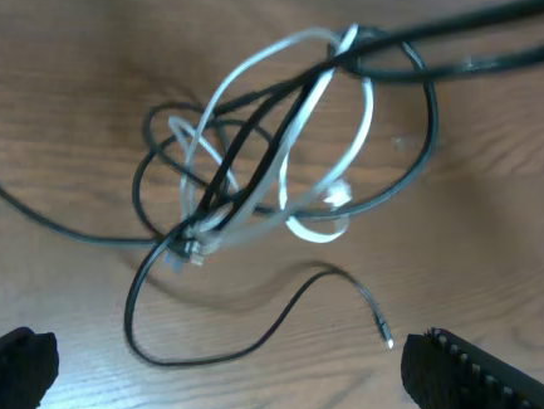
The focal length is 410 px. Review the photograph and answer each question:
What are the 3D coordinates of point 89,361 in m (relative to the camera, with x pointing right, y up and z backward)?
(-0.135, -0.117, -0.289)

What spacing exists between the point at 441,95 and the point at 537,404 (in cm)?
48.9

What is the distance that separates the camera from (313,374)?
0.37 metres

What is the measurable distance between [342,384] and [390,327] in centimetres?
7.7

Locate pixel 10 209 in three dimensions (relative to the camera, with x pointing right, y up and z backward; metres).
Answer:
(-0.189, -0.004, -0.277)

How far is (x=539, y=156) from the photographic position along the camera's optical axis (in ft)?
1.87

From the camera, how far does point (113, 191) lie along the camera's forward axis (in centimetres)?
31.3

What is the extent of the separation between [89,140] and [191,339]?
0.587 ft

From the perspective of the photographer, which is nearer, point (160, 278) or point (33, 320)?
point (33, 320)

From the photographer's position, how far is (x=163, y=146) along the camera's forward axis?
33.6 centimetres

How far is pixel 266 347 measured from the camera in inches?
14.03

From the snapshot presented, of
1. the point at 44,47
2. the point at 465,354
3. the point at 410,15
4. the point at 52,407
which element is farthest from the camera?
the point at 410,15

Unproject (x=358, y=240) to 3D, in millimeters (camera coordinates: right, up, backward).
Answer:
(85, -36, -417)

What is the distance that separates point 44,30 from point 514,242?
552 millimetres

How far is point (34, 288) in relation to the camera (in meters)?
0.28

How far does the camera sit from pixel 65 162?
29.9 centimetres

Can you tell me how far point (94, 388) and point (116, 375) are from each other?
0.02m

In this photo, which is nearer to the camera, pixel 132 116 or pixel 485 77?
pixel 132 116

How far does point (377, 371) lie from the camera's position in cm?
40.6

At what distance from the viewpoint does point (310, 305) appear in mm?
382

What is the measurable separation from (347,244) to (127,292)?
21.4 centimetres

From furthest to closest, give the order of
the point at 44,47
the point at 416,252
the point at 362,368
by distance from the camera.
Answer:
the point at 416,252 → the point at 362,368 → the point at 44,47

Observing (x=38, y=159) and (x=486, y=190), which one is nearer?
(x=38, y=159)
